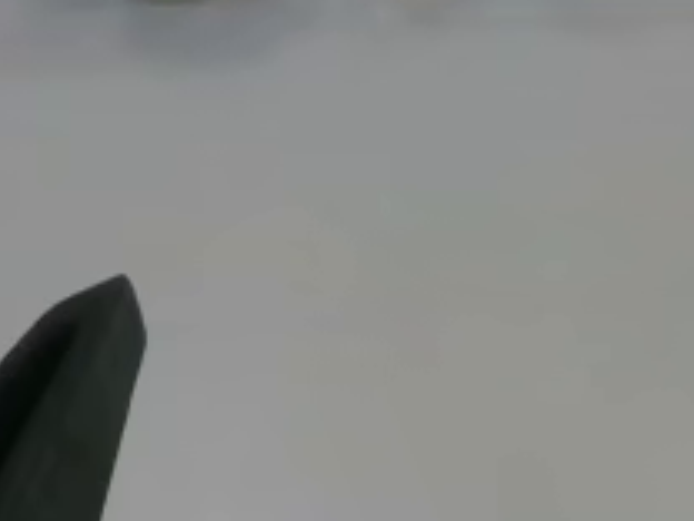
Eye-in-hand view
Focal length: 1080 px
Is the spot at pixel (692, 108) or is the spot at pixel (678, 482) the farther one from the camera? That would be the spot at pixel (692, 108).
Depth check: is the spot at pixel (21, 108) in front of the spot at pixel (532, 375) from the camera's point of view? no
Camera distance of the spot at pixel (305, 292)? That's 34.9cm.
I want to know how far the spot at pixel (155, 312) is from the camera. 34.9cm or so.
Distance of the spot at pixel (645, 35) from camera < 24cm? no
